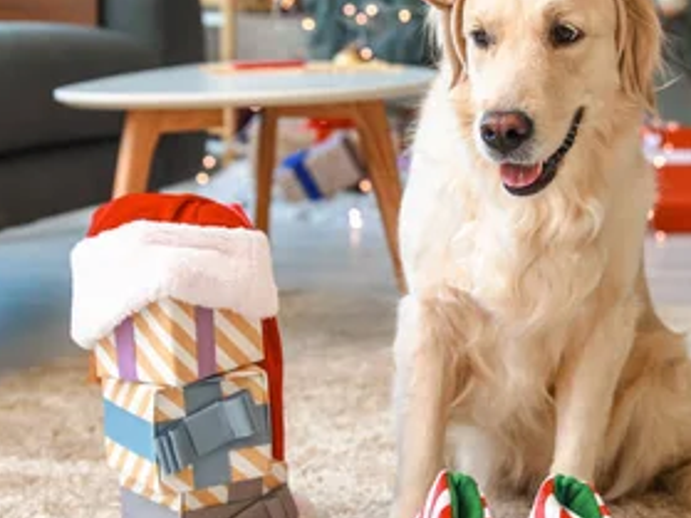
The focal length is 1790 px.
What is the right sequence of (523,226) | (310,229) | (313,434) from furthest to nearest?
1. (310,229)
2. (313,434)
3. (523,226)

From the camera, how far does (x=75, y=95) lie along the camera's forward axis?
268 cm

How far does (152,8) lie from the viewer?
12.1 feet

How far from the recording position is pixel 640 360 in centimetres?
200

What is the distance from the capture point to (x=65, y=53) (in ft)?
10.8

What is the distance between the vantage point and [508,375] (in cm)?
186

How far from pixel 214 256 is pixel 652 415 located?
53 cm

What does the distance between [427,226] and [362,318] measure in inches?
53.3

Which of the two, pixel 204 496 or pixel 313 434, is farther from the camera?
pixel 313 434

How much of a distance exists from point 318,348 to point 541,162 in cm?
126

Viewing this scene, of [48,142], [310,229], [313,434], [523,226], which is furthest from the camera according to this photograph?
[310,229]

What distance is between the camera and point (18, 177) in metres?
3.17

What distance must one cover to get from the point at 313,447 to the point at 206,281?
0.56m

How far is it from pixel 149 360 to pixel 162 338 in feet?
0.10

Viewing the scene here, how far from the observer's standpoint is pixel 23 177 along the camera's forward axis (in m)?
3.18

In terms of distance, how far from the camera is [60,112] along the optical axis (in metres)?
3.24

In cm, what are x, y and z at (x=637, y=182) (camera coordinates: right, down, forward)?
(31, -8, 185)

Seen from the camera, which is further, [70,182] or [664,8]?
[664,8]

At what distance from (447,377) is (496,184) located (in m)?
0.21

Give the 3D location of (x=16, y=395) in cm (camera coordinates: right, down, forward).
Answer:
(-47, 19, 260)

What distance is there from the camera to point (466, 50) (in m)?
1.77

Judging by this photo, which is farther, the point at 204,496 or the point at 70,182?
the point at 70,182

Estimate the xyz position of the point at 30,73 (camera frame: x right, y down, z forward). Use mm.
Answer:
(-554, -328, 3176)
